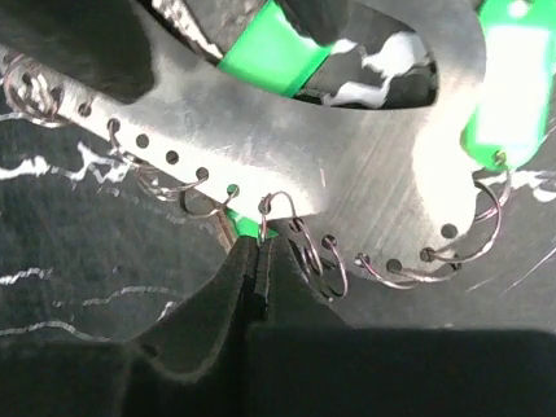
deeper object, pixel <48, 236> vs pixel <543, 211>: Pixel <48, 236>
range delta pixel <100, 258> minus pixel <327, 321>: 11 cm
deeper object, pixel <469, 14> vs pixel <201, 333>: Pixel <469, 14>
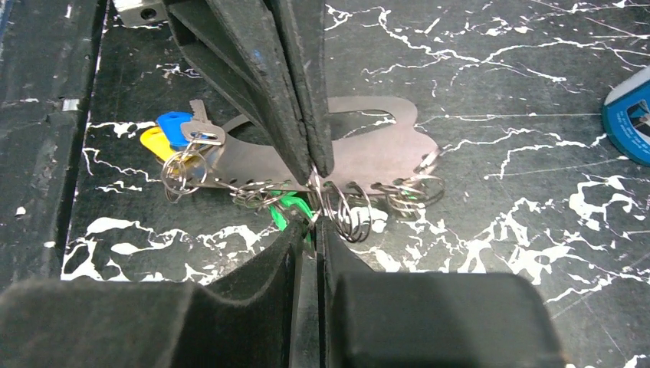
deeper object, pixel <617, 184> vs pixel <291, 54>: Pixel <617, 184>
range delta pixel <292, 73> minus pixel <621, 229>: -10 cm
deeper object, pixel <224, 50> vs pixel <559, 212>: Pixel <559, 212>
